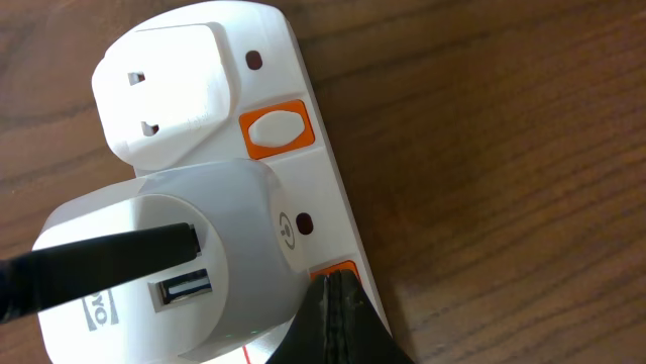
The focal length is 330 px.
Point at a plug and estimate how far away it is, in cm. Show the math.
Pixel: (159, 80)
Edge pixels: (146, 30), (180, 158)
Apparent size = √((180 − 146)² + (158 − 30)²) = 132 px
Physical size ≈ 4.2 cm
Depth = focal length × physical size ÷ apparent size = 330 × 4.2 ÷ 132 = 10.5 cm
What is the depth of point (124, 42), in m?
0.11
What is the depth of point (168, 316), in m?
0.07
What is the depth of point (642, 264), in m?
0.10
